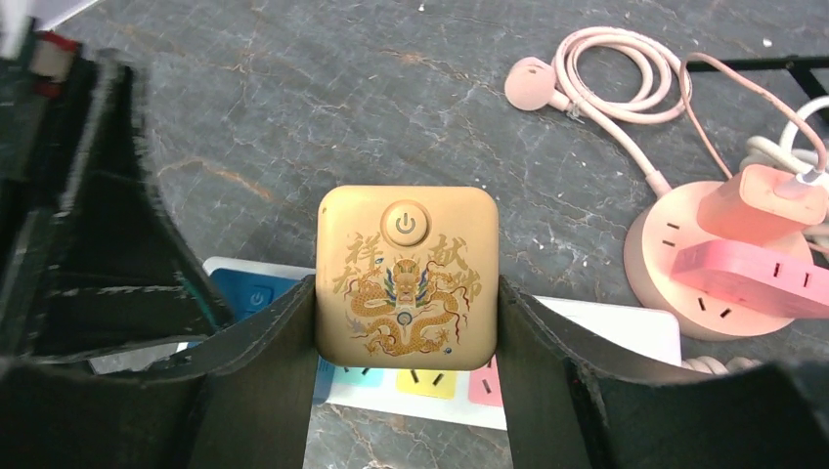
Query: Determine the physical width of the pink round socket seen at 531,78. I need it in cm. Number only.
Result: 4
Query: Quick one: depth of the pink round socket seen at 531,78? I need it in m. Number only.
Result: 0.31
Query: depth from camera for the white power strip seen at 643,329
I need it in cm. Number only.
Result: 24
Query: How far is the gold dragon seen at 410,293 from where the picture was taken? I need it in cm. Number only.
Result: 13
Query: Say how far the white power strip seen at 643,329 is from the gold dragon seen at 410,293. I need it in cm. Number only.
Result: 18
